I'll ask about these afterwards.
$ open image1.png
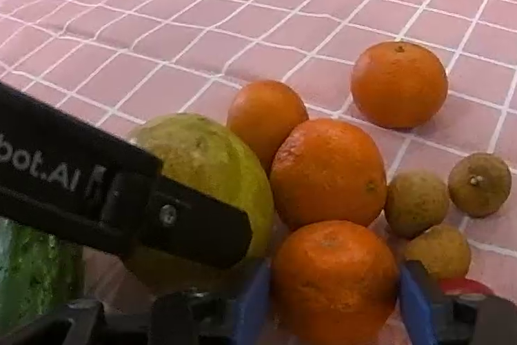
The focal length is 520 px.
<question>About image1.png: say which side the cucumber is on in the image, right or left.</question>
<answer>Left.</answer>
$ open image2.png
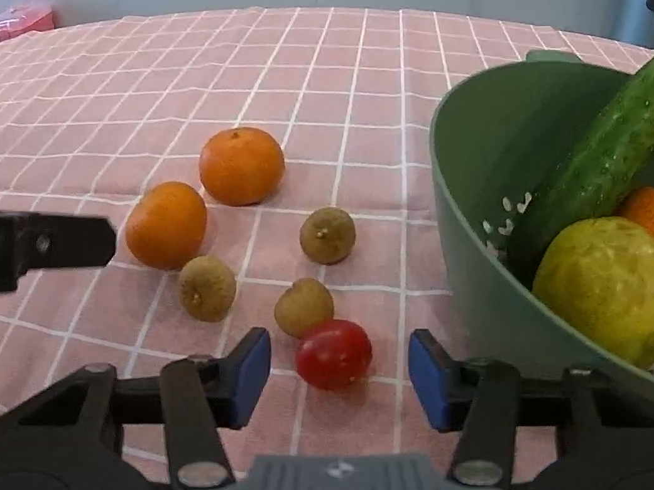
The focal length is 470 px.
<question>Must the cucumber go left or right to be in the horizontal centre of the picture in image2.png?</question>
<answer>Left.</answer>
